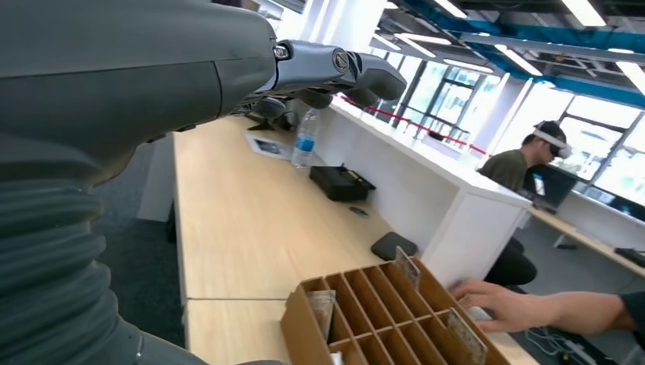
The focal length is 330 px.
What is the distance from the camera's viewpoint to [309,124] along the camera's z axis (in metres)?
1.10

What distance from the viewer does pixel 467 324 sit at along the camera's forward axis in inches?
13.80
